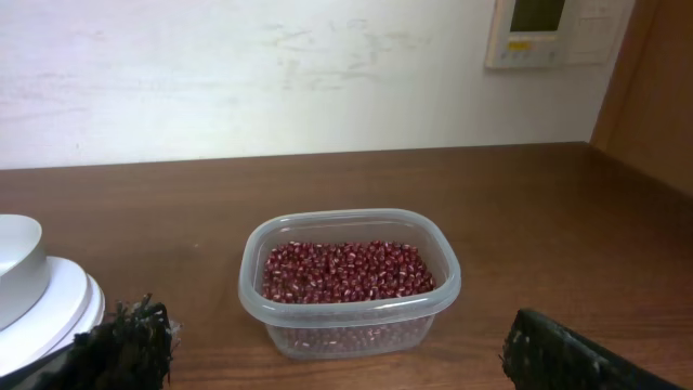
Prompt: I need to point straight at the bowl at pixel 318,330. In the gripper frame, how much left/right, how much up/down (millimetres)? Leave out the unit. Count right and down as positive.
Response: -18, 115

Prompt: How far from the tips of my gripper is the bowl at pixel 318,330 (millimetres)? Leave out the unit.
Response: 160

